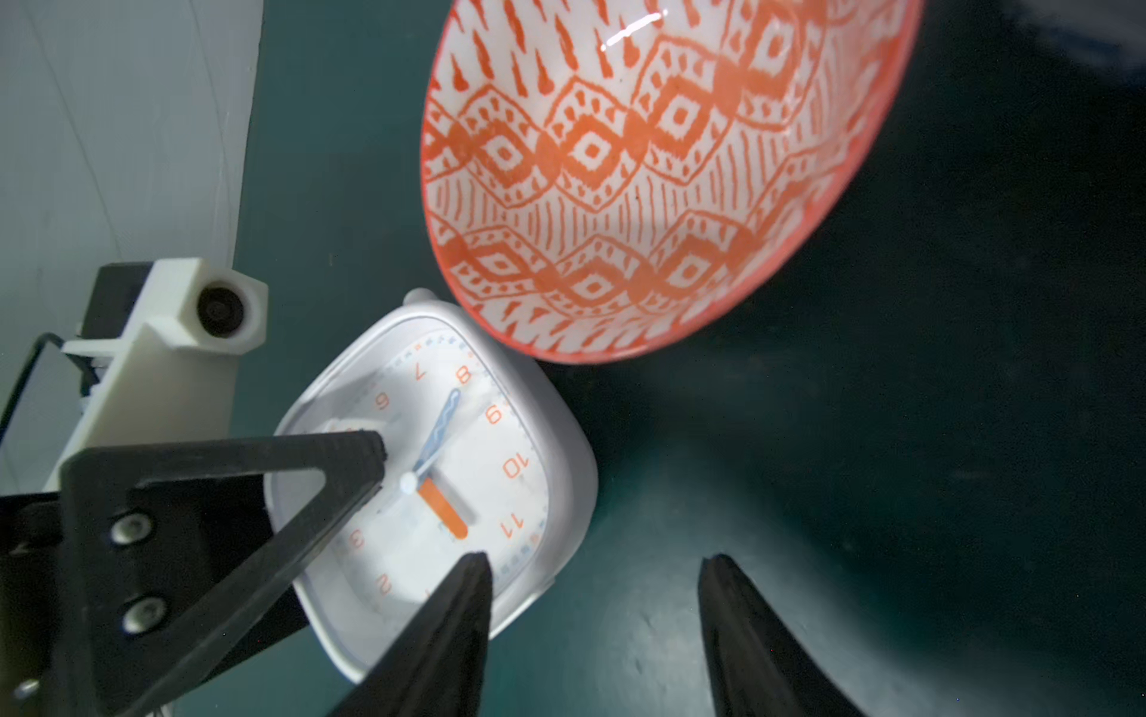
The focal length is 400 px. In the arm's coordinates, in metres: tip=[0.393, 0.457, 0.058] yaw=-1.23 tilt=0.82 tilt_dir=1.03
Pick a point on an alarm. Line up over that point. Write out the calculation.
Alarm: pixel (491, 466)
Where the gripper would land: (668, 540)
Error right in the image ≈ -0.048 m
Error up in the image ≈ 0.020 m
Image right, in the arm's axes = (cos(yaw), sin(yaw)) = (cos(-1.23), sin(-1.23)) = (0.334, -0.942)
Image up, in the arm's axes = (-sin(yaw), cos(yaw)) = (0.942, 0.334)
Move = error right × image right + error up × image up = -0.048 × (0.334, -0.942) + 0.020 × (0.942, 0.334) = (0.003, 0.052) m
Goal = tip + move = (0.393, 0.457) + (0.003, 0.052) = (0.396, 0.509) m
Length of the move = √(0.003² + 0.052²) = 0.052 m
Lined up before the move (within 0.02 m)? 0.052 ≥ 0.02, so no
